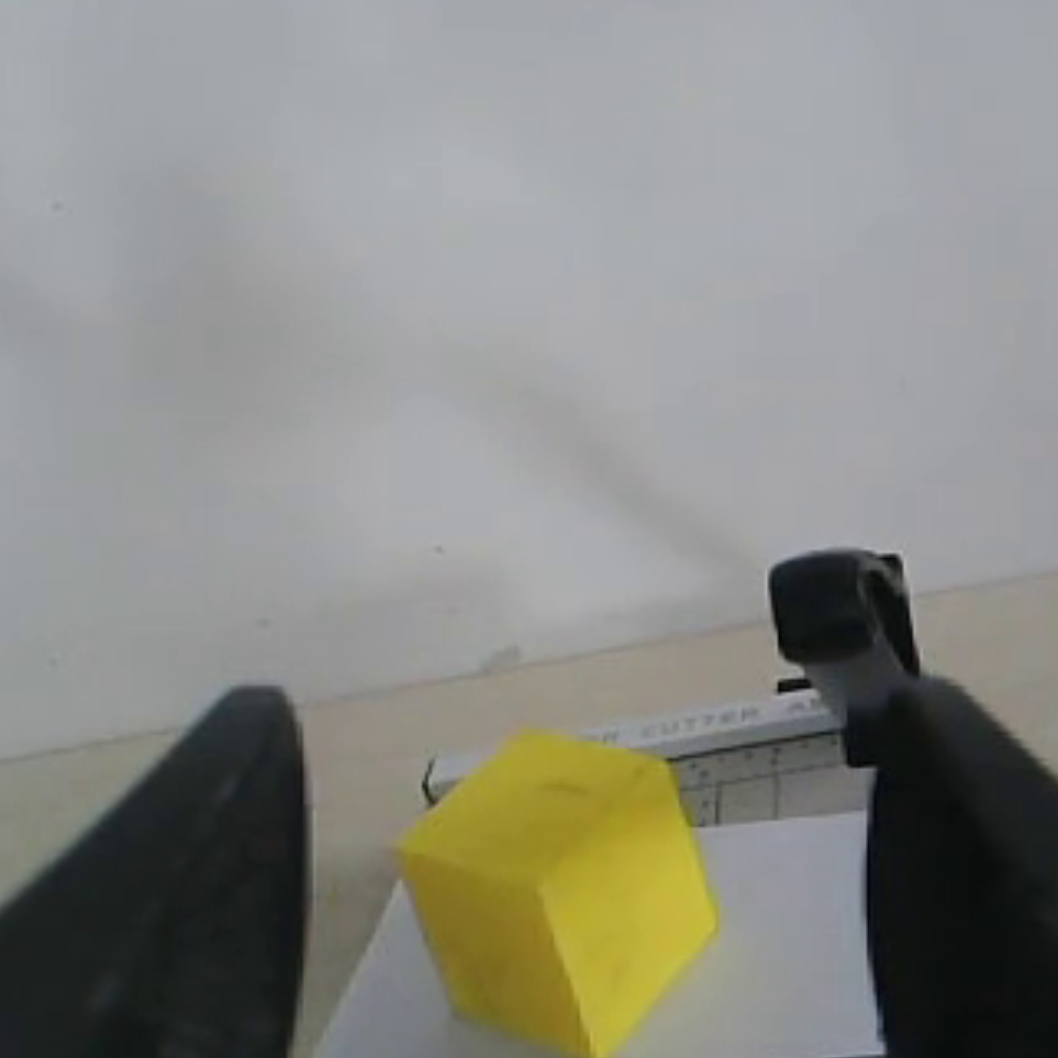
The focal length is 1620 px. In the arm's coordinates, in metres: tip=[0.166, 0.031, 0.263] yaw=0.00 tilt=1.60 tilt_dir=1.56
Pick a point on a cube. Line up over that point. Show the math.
Cube: at (558, 891)
Going straight down, the gripper lands: below the image
Offset right in the image ~ -0.063 m
Offset up in the image ~ 0.271 m
Image right, in the arm's axes = (cos(yaw), sin(yaw)) = (cos(0.00), sin(0.00)) = (1.000, 0.000)
Image up, in the arm's axes = (-sin(yaw), cos(yaw)) = (0.000, 1.000)
Move = offset right * image right + offset up * image up = -0.063 * (1.000, 0.000) + 0.271 * (0.000, 1.000) = (-0.063, 0.271) m
New position = tip + move = (0.166, 0.031) + (-0.063, 0.271) = (0.103, 0.302) m
Length of the move = sqrt((-0.063)**2 + 0.271**2) = 0.278 m
Lined up before the move (within 0.02 m)? 0.278 >= 0.02, so no
